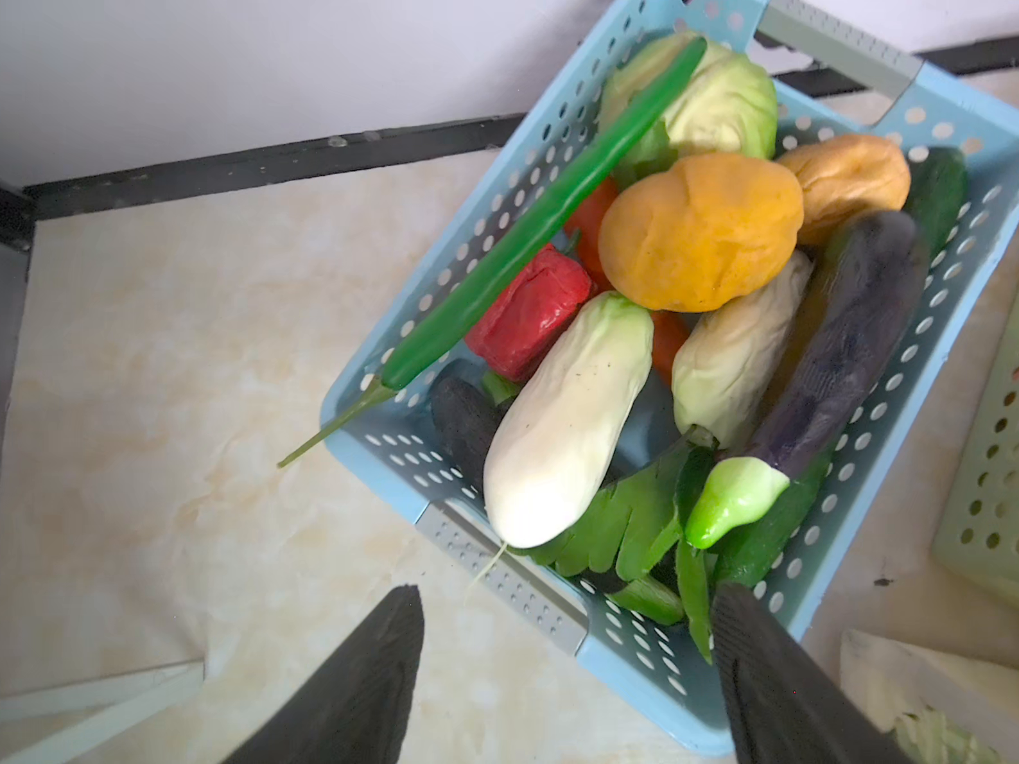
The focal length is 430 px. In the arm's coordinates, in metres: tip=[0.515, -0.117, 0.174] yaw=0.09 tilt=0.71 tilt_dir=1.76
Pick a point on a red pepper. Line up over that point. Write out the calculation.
Red pepper: pixel (532, 311)
Spot straight below the gripper: (577, 545)
Offset right in the picture ~ -0.021 m
Offset up in the picture ~ 0.103 m
Picture right, in the arm's axes = (cos(yaw), sin(yaw)) = (cos(0.09), sin(0.09)) = (0.996, 0.090)
Picture up, in the arm's axes = (-sin(yaw), cos(yaw)) = (-0.090, 0.996)
Move = offset right * picture right + offset up * picture up = -0.021 * (0.996, 0.090) + 0.103 * (-0.090, 0.996) = (-0.030, 0.101) m
Target = tip + move = (0.515, -0.117) + (-0.030, 0.101) = (0.485, -0.016) m
Distance to move = sqrt((-0.030)**2 + 0.101**2) = 0.105 m
Lined up before the move (within 0.02 m)? 0.105 >= 0.02, so no
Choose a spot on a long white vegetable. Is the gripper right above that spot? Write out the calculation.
Long white vegetable: pixel (553, 442)
Spot straight below the gripper: (577, 545)
Offset right in the picture ~ -0.007 m
Offset up in the picture ~ 0.041 m
Picture right, in the arm's axes = (cos(yaw), sin(yaw)) = (cos(0.09), sin(0.09)) = (0.996, 0.090)
Picture up, in the arm's axes = (-sin(yaw), cos(yaw)) = (-0.090, 0.996)
Move = offset right * picture right + offset up * picture up = -0.007 * (0.996, 0.090) + 0.041 * (-0.090, 0.996) = (-0.011, 0.040) m
Target = tip + move = (0.515, -0.117) + (-0.011, 0.040) = (0.504, -0.077) m
Distance to move = sqrt((-0.011)**2 + 0.040**2) = 0.041 m
Lined up (within 0.02 m)? 0.041 >= 0.02, so no
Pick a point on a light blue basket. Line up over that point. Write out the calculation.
Light blue basket: pixel (643, 659)
Spot straight below the gripper: (577, 545)
Offset right in the picture ~ 0.027 m
Offset up in the picture ~ -0.040 m
Picture right, in the arm's axes = (cos(yaw), sin(yaw)) = (cos(0.09), sin(0.09)) = (0.996, 0.090)
Picture up, in the arm's axes = (-sin(yaw), cos(yaw)) = (-0.090, 0.996)
Move = offset right * picture right + offset up * picture up = 0.027 * (0.996, 0.090) + (-0.040) * (-0.090, 0.996) = (0.030, -0.037) m
Target = tip + move = (0.515, -0.117) + (0.030, -0.037) = (0.545, -0.154) m
Distance to move = sqrt(0.030**2 + (-0.037)**2) = 0.048 m
Lined up before the move (within 0.02 m)? 0.048 >= 0.02, so no
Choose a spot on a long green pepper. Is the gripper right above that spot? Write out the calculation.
Long green pepper: pixel (438, 332)
Spot straight below the gripper: (577, 545)
Offset right in the picture ~ -0.059 m
Offset up in the picture ~ 0.086 m
Picture right, in the arm's axes = (cos(yaw), sin(yaw)) = (cos(0.09), sin(0.09)) = (0.996, 0.090)
Picture up, in the arm's axes = (-sin(yaw), cos(yaw)) = (-0.090, 0.996)
Move = offset right * picture right + offset up * picture up = -0.059 * (0.996, 0.090) + 0.086 * (-0.090, 0.996) = (-0.067, 0.080) m
Target = tip + move = (0.515, -0.117) + (-0.067, 0.080) = (0.448, -0.037) m
Distance to move = sqrt((-0.067)**2 + 0.080**2) = 0.104 m
Lined up (within 0.02 m)? 0.104 >= 0.02, so no
